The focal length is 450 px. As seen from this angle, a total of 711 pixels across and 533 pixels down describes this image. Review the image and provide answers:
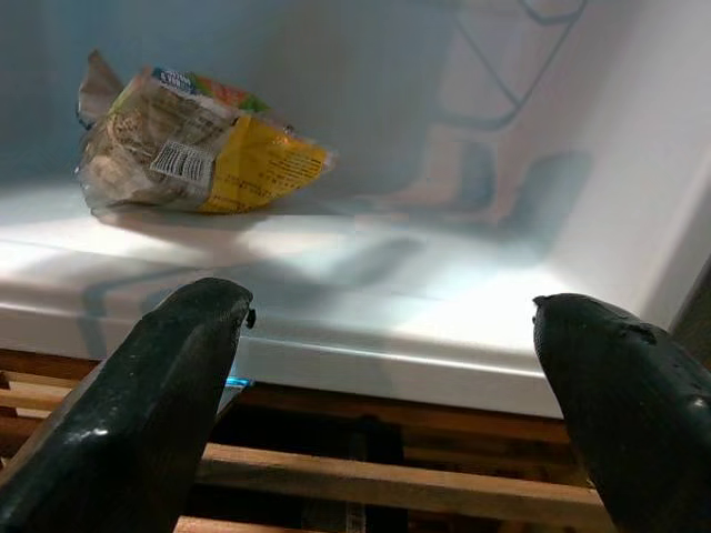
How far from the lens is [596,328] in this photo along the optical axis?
0.079m

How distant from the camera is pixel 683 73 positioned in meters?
0.154

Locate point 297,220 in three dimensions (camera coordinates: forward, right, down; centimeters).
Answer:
(26.6, -3.5, -2.4)

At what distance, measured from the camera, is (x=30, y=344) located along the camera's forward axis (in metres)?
0.186

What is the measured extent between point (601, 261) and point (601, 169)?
0.136ft

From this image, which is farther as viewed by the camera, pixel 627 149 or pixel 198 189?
pixel 198 189

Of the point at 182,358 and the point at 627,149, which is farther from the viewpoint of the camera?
the point at 627,149

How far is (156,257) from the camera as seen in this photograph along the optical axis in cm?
20.6

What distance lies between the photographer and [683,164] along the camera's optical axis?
15.0 centimetres

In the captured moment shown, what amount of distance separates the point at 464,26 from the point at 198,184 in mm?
215

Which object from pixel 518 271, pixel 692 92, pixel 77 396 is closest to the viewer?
pixel 77 396

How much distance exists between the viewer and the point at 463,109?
0.332m

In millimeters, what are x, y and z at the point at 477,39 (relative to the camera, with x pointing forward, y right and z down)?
(313, 84, -155)

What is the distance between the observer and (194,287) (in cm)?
8.9

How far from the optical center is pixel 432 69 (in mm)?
329

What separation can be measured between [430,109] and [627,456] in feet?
0.999

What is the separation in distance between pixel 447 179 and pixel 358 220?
0.317 feet

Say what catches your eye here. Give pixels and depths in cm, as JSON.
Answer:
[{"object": "yellow snack packet", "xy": [189, 143], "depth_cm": 22.5}]
